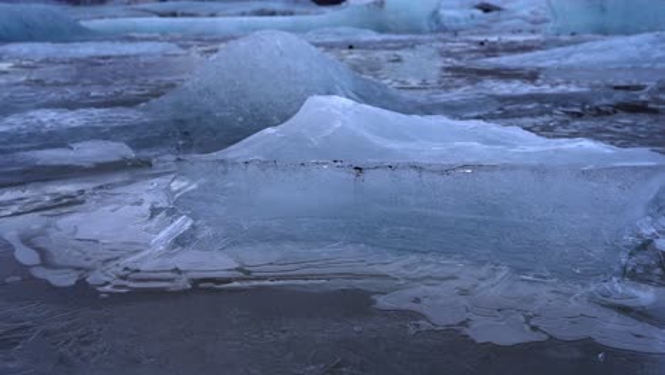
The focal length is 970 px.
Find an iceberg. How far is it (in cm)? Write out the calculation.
Location: (414, 139)
Edges: (205, 156), (661, 156)
Span in the image = 661 - 205 = 456 px
True span ≈ 189.9 cm
Depth = focal length * true span / span in the image = 970 * 189.9 / 456 = 404.0 cm
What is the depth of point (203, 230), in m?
3.516
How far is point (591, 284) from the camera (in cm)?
318.2
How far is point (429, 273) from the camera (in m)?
3.277
